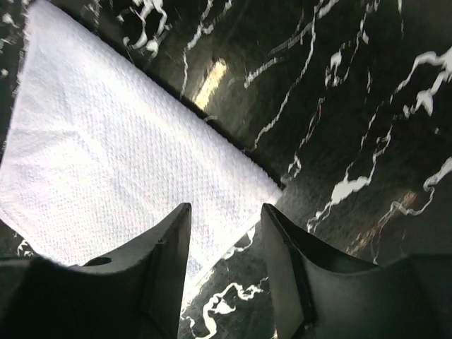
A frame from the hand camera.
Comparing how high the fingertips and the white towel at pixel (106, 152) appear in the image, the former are lower.
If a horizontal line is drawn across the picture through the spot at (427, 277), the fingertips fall above it.
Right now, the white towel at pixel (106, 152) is 14 cm from the gripper tips.
